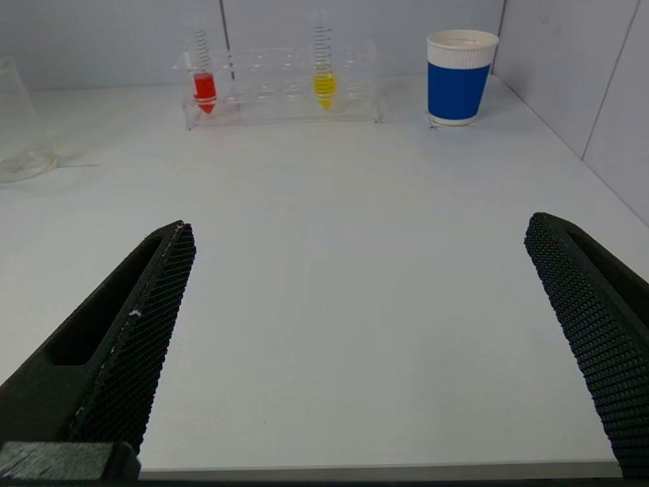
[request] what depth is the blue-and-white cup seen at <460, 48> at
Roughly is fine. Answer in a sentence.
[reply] The estimated depth of the blue-and-white cup seen at <460, 48> from the camera is 0.46 m.
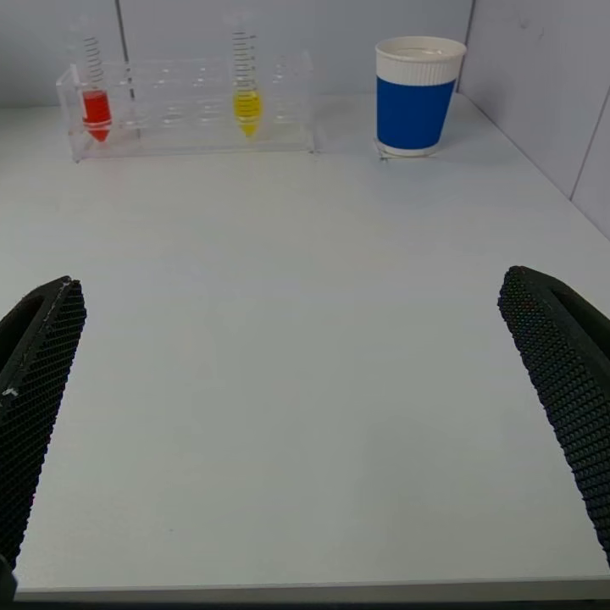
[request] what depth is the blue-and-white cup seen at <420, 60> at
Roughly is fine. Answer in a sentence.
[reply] The estimated depth of the blue-and-white cup seen at <420, 60> from the camera is 0.45 m.
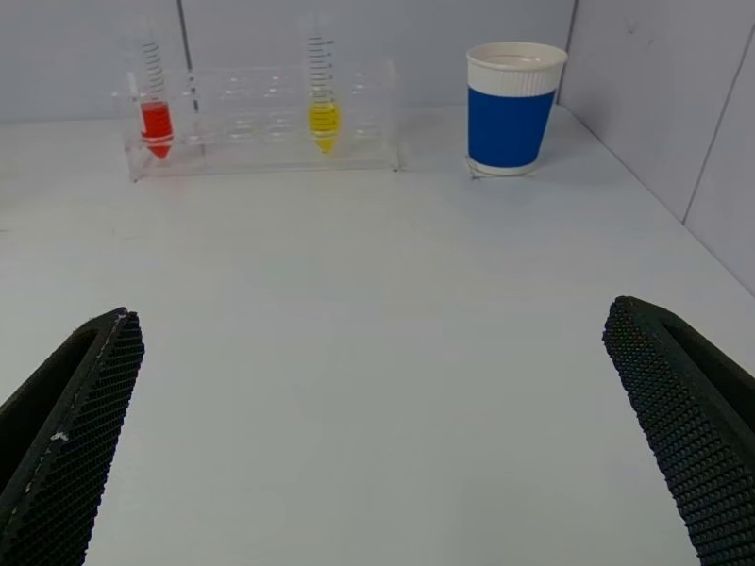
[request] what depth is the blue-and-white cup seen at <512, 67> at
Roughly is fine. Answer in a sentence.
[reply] The estimated depth of the blue-and-white cup seen at <512, 67> from the camera is 0.46 m.
